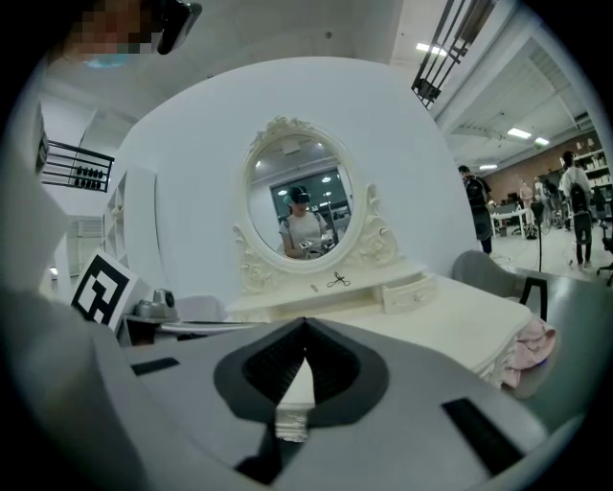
[request] Tell me the distance between the camera and the small shelf drawer at <407, 293>.
[A] 184 millimetres [B] 595 millimetres [C] 331 millimetres
[reply] [C]
[request] Need to know the nearer one: the point at <405, 292> or the black eyelash curler at <335, 281>.
[A] the point at <405, 292> [B] the black eyelash curler at <335, 281>
[reply] [A]
[request] How far is the pink stick at <313, 287> beyond the point at <368, 284> as seen from the camera?
[A] 51 millimetres [B] 111 millimetres [C] 23 millimetres
[reply] [B]
[request] Range to the point at <346, 122>?
[A] 532 millimetres [B] 1380 millimetres [C] 857 millimetres [D] 330 millimetres
[reply] [A]
[request] Find the distance between the black eyelash curler at <335, 281> and the small shelf drawer at <407, 293>.
[A] 238 millimetres [B] 751 millimetres [C] 349 millimetres [D] 512 millimetres
[reply] [A]
[request] Depth reading at the point at <396, 141>?
[A] 961 millimetres [B] 513 millimetres
[reply] [B]
[request] which one closer to camera, the point at <328, 183> or the point at <398, 300>?
[A] the point at <328, 183> [B] the point at <398, 300>
[reply] [B]
